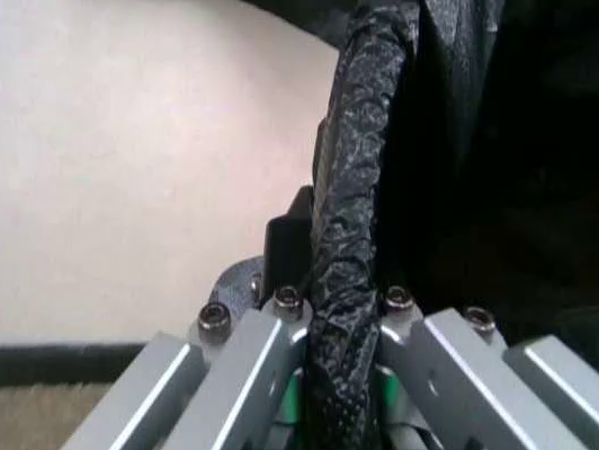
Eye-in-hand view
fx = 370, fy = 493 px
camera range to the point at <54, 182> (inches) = 13.7
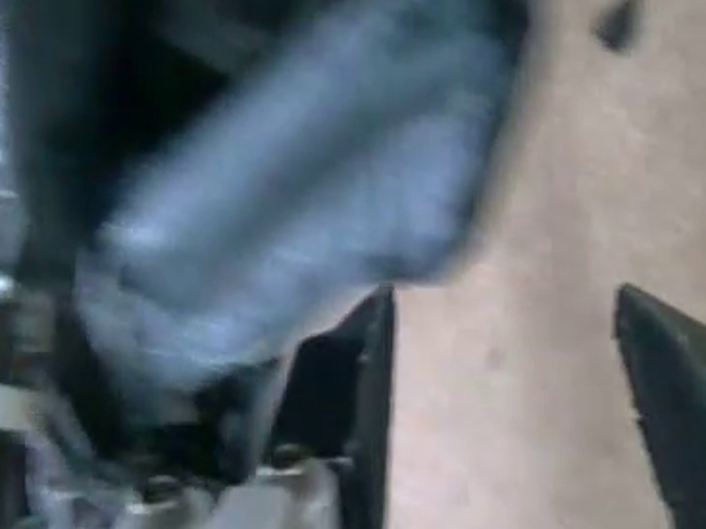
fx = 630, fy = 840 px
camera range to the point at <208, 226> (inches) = 5.0
